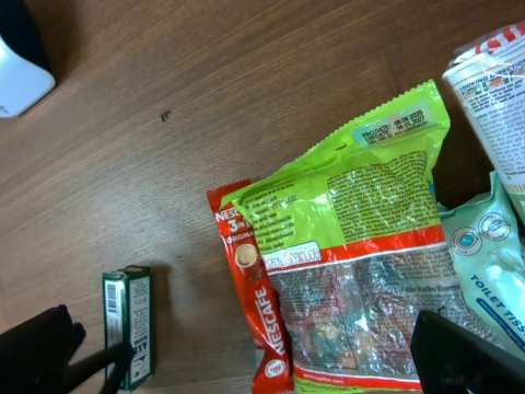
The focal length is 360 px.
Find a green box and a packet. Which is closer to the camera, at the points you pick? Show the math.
Green box: at (127, 284), depth ≈ 27.9 cm
Packet: at (272, 351), depth ≈ 24.5 cm
Comparison: 24.5 < 27.9
Answer: packet
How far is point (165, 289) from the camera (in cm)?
30.2
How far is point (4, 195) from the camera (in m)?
0.393
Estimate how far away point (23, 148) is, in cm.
38.1
